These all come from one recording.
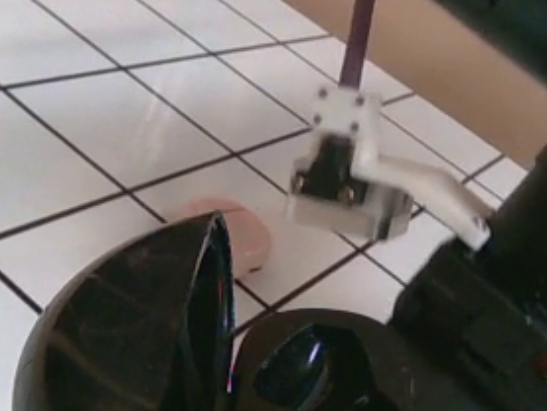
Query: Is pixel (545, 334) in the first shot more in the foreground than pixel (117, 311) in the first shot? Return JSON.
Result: {"estimate": false}
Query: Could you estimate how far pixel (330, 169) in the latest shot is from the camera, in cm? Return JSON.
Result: {"estimate_cm": 27.7}
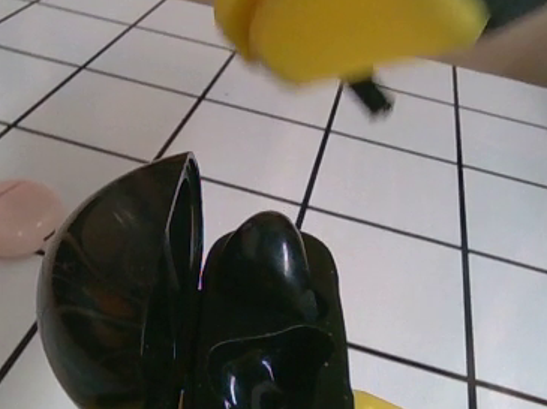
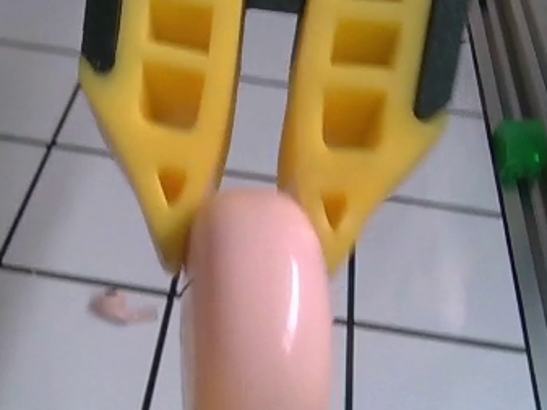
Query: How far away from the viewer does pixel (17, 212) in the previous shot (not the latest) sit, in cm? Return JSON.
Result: {"estimate_cm": 29.2}
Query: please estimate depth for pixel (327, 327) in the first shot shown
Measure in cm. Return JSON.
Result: {"estimate_cm": 9.2}
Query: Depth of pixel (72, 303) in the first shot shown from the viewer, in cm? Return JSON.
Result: {"estimate_cm": 7.3}
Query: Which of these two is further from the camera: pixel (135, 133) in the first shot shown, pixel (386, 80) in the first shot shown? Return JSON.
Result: {"estimate": "pixel (386, 80) in the first shot shown"}
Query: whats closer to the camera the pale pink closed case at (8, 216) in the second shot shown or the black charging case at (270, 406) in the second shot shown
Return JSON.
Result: {"estimate": "black charging case"}
